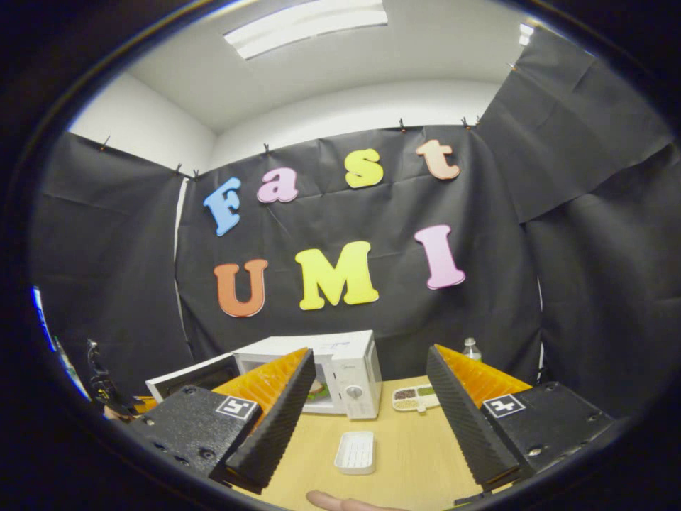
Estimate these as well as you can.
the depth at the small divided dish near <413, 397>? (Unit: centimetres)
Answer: 56.8 cm.
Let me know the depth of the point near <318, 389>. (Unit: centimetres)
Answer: 60.4 cm.
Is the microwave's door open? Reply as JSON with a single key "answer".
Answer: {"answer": "yes"}
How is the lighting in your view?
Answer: The room is brightly lit from a ceiling light, though the edges of the fisheye view are dark.
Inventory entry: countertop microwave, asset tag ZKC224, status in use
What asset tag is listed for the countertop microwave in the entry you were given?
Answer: ZKC224
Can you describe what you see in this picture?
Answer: Between two gripper jaws with orange inner parts, I see a wooden table holding an open white microwave, a small white tray, a divided dish of food and a clear bottle, with colorful letters on black cloth behind it.
